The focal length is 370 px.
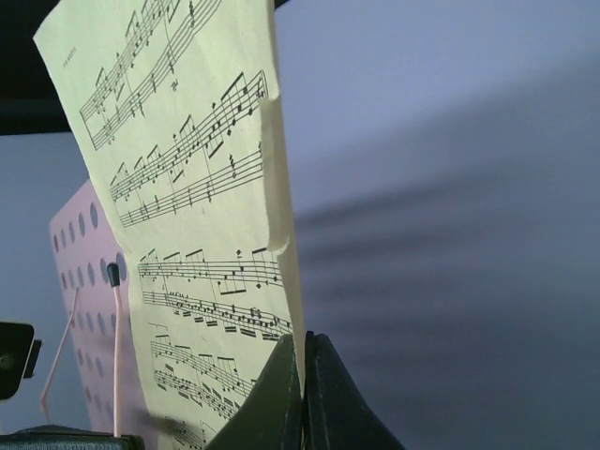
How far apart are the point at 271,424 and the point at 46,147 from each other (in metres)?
0.876

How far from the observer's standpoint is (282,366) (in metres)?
0.076

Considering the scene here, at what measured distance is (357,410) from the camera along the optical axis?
0.197 feet

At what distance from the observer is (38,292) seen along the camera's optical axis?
688 millimetres

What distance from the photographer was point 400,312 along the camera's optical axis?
18.5 cm

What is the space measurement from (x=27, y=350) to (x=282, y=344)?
0.693 feet

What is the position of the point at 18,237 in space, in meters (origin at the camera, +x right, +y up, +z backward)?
(-0.529, -0.024, -0.684)

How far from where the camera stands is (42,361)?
25.81 inches

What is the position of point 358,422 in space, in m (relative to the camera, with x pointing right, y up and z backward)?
(0.009, -0.031, -0.057)

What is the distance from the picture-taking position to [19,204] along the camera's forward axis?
2.284 ft

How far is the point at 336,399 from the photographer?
63 millimetres

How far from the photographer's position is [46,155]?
2.427 feet

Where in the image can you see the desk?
(80, 244)
